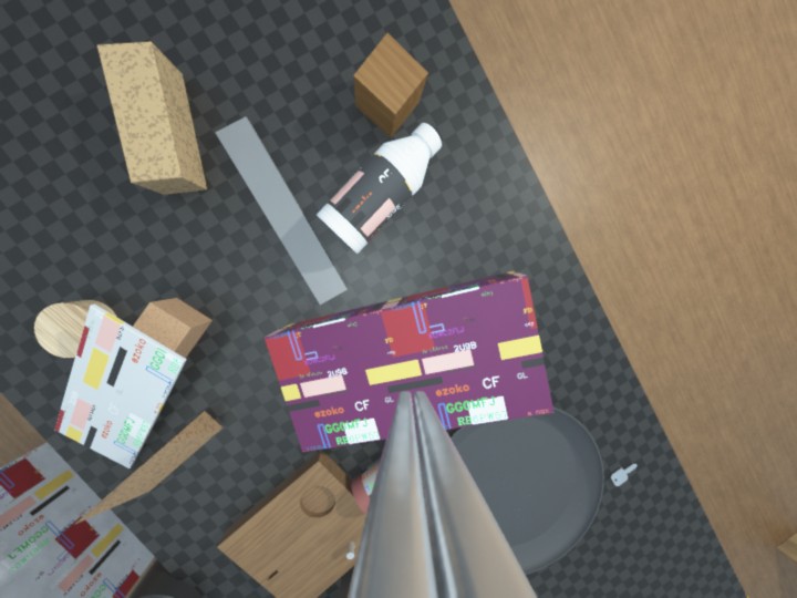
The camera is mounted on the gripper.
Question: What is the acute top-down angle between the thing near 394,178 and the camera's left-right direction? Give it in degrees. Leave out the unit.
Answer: 46

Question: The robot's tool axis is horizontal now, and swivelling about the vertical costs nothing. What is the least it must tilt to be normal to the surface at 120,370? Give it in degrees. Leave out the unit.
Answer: 70

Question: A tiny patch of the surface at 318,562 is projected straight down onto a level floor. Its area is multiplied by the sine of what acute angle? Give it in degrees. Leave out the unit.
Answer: 90

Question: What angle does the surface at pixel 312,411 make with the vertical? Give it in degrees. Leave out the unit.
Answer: 76

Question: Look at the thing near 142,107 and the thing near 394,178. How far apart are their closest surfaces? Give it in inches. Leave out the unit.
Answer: 5

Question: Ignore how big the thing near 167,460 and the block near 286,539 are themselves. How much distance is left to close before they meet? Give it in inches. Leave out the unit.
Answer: 4

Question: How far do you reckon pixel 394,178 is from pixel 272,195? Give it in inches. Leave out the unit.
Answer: 5

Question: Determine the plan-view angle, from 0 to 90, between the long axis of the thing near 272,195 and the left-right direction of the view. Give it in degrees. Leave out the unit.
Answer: 61

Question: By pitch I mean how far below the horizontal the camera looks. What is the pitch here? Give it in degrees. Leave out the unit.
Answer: 81

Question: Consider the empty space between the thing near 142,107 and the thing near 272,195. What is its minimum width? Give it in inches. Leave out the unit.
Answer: 1

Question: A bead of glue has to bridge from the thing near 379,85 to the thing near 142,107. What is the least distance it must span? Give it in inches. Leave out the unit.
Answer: 7

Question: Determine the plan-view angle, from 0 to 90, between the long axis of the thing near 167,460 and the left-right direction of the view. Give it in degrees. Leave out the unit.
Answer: 41

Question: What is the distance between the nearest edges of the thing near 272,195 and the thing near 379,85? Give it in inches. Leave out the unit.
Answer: 4

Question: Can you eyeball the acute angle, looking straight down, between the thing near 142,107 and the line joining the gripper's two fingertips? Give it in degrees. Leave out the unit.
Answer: 81

